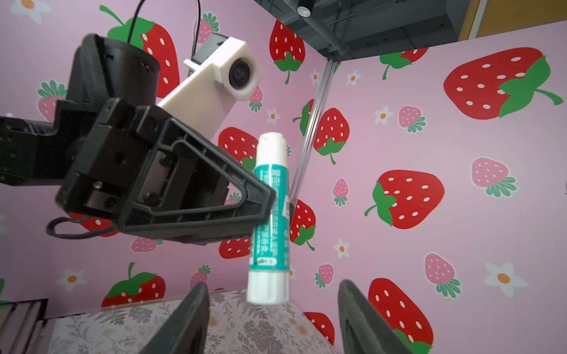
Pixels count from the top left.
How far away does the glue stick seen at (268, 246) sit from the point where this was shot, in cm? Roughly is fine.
Roughly 10 cm from the viewpoint.
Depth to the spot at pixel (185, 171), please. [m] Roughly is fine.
I'd estimate 0.12 m.
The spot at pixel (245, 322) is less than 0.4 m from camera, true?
No
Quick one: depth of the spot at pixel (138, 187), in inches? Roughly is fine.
Approximately 5 in.
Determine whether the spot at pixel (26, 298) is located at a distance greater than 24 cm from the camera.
Yes
